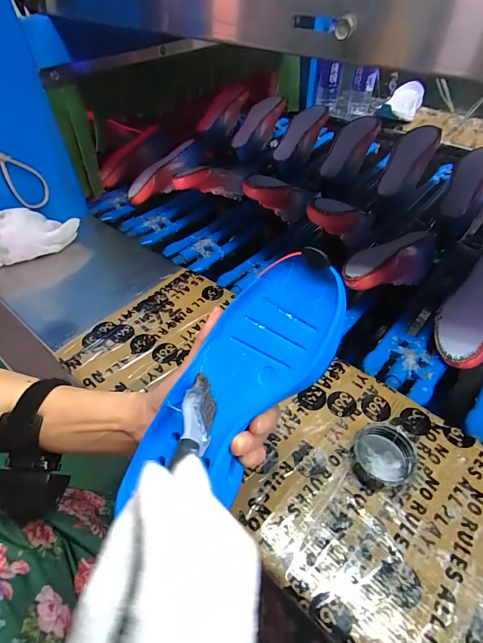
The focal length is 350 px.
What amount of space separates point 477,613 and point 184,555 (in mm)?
278

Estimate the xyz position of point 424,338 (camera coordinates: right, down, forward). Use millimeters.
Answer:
(274, 25, 529)

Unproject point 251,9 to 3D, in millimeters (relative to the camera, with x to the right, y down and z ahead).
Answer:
(10, -287, 324)

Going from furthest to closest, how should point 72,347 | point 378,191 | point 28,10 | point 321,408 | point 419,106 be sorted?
point 419,106
point 378,191
point 28,10
point 72,347
point 321,408

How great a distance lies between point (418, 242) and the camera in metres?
0.582

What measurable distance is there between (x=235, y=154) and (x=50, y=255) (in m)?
0.571

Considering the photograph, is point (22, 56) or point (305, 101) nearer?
point (22, 56)

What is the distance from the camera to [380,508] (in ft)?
1.123

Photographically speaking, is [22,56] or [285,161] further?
[285,161]

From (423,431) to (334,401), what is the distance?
0.100 meters

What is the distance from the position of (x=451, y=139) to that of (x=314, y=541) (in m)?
1.027

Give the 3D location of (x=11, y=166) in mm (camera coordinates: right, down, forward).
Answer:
(-371, -249, 569)

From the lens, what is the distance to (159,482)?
0.632ft

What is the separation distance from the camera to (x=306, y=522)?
334 millimetres

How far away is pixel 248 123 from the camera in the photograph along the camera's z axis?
0.926m

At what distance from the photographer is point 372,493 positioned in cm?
35.1

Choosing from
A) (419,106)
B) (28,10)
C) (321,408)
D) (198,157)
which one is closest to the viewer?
(321,408)

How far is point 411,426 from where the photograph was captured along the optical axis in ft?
1.306

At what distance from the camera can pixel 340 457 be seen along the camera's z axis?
37.6cm

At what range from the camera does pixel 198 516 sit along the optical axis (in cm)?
19.1

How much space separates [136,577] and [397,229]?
29.67 inches

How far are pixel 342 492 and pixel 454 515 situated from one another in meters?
0.106

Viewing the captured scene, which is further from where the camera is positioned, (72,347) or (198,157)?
(198,157)
